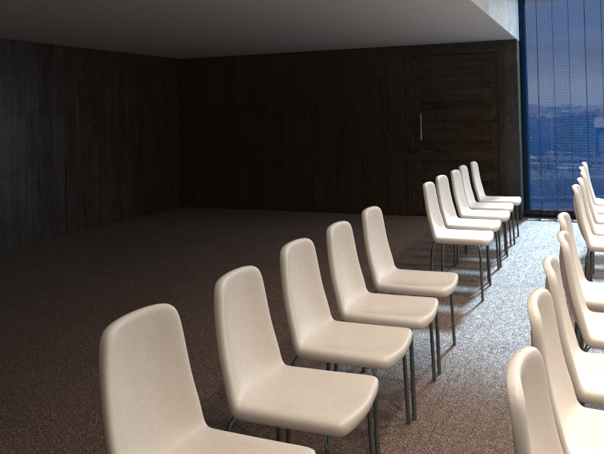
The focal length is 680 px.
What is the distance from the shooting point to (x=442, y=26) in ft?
24.2

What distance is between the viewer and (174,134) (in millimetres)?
11084

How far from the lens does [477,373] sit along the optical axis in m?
4.09

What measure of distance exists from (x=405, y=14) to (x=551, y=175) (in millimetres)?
3974

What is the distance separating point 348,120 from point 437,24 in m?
3.01

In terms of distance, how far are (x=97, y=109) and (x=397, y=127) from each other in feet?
14.0

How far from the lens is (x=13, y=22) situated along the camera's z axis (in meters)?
6.48

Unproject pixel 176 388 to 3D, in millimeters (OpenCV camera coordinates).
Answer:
(-409, 515, 2359)

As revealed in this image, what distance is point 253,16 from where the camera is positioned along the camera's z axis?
20.8ft

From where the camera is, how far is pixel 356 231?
344 inches

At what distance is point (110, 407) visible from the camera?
6.75ft

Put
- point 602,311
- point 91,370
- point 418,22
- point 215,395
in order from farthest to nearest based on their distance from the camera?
1. point 418,22
2. point 602,311
3. point 91,370
4. point 215,395

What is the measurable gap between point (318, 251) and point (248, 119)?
12.6 feet

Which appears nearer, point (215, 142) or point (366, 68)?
point (366, 68)

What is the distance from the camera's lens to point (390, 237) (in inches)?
325

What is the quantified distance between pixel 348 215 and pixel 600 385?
7450 mm

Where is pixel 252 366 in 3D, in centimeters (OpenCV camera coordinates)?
(-19, 53, 280)

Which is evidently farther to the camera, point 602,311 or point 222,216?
point 222,216

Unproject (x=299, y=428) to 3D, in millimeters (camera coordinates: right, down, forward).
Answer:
(-8, 668, 2473)

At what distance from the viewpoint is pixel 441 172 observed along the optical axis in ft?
31.6

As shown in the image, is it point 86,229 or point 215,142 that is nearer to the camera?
point 86,229

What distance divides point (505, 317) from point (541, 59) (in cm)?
517

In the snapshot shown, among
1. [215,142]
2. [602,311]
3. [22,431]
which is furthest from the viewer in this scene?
[215,142]
